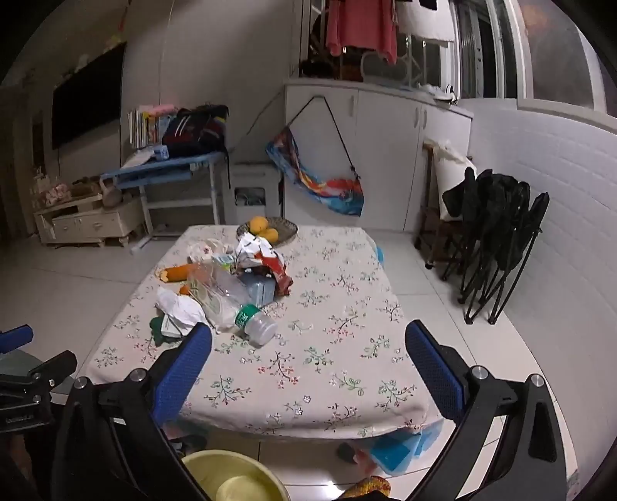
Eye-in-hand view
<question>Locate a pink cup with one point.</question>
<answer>no pink cup visible</answer>
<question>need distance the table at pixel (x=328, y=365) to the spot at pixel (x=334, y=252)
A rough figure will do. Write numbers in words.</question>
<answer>three hundred sixty-four millimetres</answer>
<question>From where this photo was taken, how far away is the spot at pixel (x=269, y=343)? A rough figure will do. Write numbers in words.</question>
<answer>three hundred thirty-seven millimetres</answer>
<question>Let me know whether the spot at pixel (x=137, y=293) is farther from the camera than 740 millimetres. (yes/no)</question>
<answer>no</answer>
